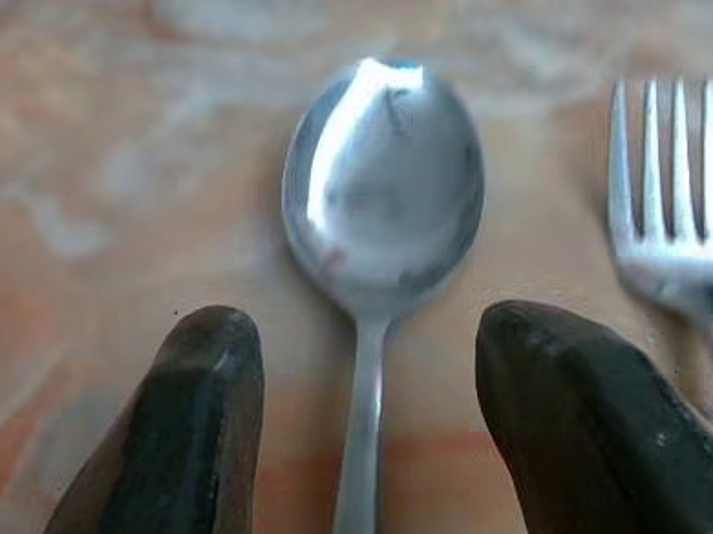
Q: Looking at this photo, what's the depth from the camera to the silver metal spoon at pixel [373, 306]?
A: About 13.8 centimeters.
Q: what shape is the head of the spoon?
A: The head of the spoon is a rounded oval.
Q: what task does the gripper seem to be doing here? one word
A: Grasping
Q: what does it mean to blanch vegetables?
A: Boil briefly, then chill in ice water
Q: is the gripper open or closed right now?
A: Open, nothing held
